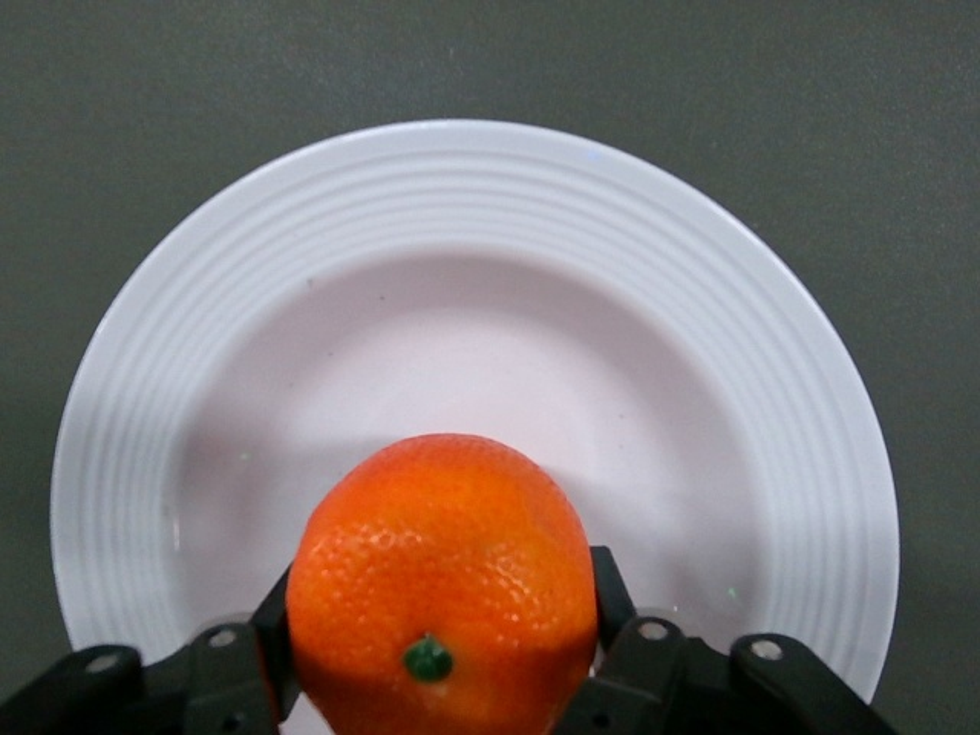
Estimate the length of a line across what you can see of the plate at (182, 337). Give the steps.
True span ≈ 20.4 cm
Opposite edges: (75, 379), (876, 420)
Span in pixels = √((876 - 75)² + (420 - 379)²) = 802 px
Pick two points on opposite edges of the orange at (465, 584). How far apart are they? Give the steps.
True span ≈ 6.1 cm
Opposite edges: (290, 584), (594, 584)
Span in pixels = 594 - 290 = 304 px
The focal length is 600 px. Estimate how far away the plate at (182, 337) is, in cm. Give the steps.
Depth = focal length × true span / span in pixels = 600 × 20.4 / 802 = 15.3 cm
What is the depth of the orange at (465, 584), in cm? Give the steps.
Depth = focal length × true span / span in pixels = 600 × 6.1 / 304 = 12.0 cm
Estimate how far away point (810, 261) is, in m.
0.164
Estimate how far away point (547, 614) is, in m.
0.113
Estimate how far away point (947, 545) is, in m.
0.168
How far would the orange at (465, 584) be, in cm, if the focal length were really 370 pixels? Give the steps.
Depth = focal length × true span / span in pixels = 370 × 6.1 / 304 = 7.4 cm
